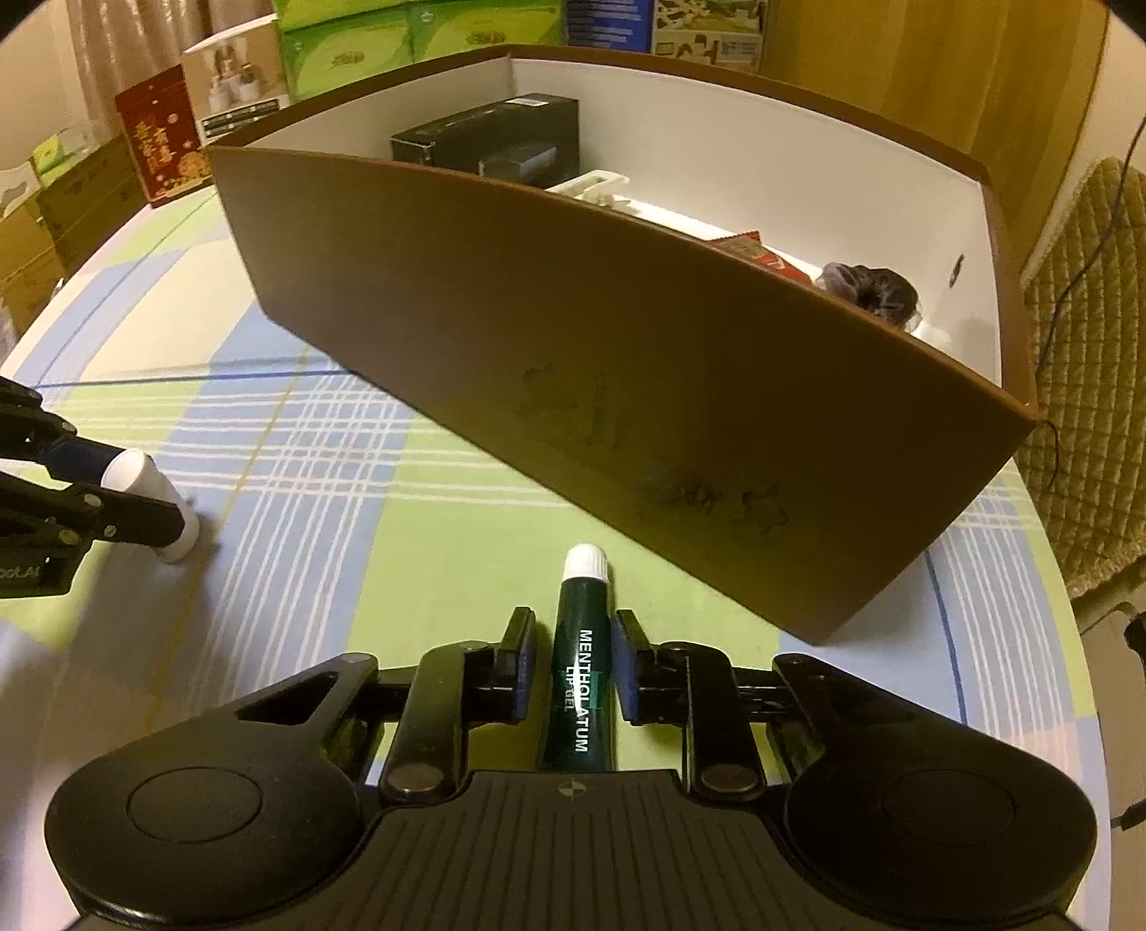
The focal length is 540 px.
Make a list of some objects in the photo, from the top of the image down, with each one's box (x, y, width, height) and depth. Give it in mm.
brown box: [210, 47, 826, 593]; 114 mm
black box: [391, 93, 189, 95]; 283 mm
white plastic object: [547, 170, 83, 38]; 297 mm
red packet: [708, 231, 105, 54]; 270 mm
white plastic object: [100, 448, 99, 115]; 150 mm

